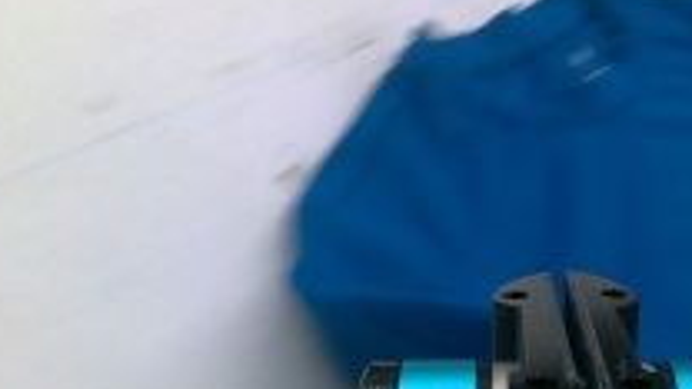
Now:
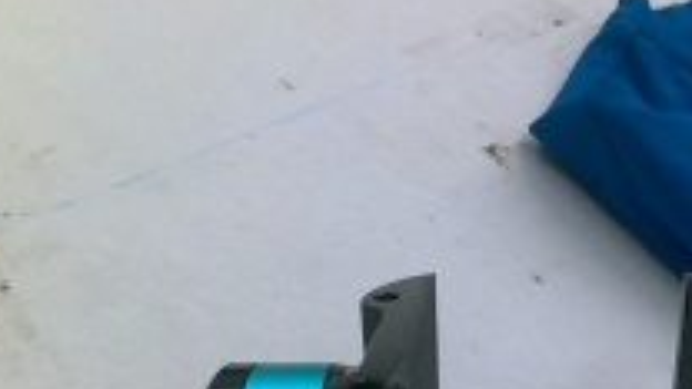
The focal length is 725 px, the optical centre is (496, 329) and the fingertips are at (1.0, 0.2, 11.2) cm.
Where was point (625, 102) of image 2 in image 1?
[411, 132]
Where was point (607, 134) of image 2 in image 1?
[391, 164]
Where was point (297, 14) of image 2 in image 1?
[109, 30]
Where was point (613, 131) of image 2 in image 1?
[398, 161]
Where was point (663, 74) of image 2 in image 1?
[446, 106]
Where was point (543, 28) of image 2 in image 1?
[347, 51]
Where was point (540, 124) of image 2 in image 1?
[334, 152]
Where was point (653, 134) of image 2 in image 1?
[433, 164]
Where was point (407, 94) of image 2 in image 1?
[212, 118]
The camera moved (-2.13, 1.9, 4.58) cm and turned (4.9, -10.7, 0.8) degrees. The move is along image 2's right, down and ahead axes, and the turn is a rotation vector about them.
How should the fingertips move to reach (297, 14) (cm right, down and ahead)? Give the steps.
Match in image 1: (109, 30)
Lens distortion: small
Without the rotation = (109, 30) rotated by (-4.9, 10.7, -0.8) degrees = (274, 123)
Disparity in y = 123 - 14 = 109 px
Pixels from centre = 123 - 329 = -206 px
Depth = (focal length * move down - pixels from centre * move ahead) / disparity = (725 * 1.9 - (-206) * 4.58) / 109 = (1377.5 - (-943.48)) / 109 = 2320.98 / 109 = 21.3 cm
Right of the camera = (x - centre x) * depth / focal length = (297 - 496) * 21.3 / 725 = -5.8 cm
Down from the camera = (y - centre y) * depth / focal length = (14 - 329) * 21.3 / 725 = -9.3 cm
Offset = (right, down, depth) - fingertips = (-5.8, -9.3, 21.3) - (1.0, 0.2, 11.2) = (-6.8, -9.5, 10.1) cm
Between the fingers? no
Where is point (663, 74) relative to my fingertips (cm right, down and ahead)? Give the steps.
Match in image 1: (446, 106)
Lens distortion: small
Without the rotation = (446, 106) rotated by (-4.9, 10.7, -0.8) degrees = (579, 171)
Disparity in y = 171 - 74 = 97 px
Pixels from centre = 171 - 329 = -158 px
Depth = (focal length * move down - pixels from centre * move ahead) / disparity = (725 * 1.9 - (-158) * 4.58) / 97 = (1377.5 - (-723.64)) / 97 = 2101.14 / 97 = 21.7 cm
Right of the camera = (x - centre x) * depth / focal length = (663 - 496) * 21.7 / 725 = 5.0 cm
Down from the camera = (y - centre y) * depth / focal length = (74 - 329) * 21.7 / 725 = -7.6 cm
Offset = (right, down, depth) - fingertips = (5.0, -7.6, 21.7) - (1.0, 0.2, 11.2) = (4.0, -7.8, 10.5) cm
Between the fingers? no
